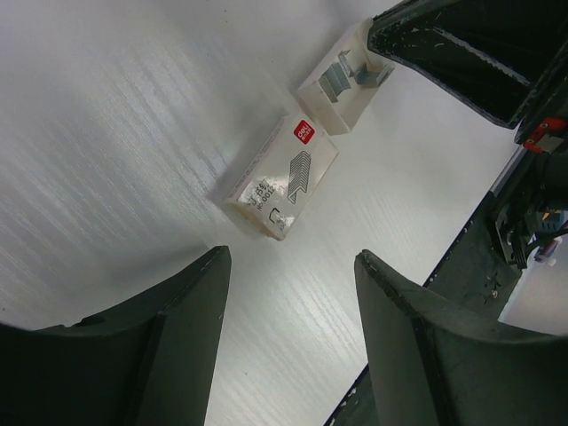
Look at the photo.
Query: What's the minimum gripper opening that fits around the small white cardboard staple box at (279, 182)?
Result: Somewhere near 30 mm.
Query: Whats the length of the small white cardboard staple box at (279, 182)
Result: I'd put the small white cardboard staple box at (279, 182) at 54 mm.
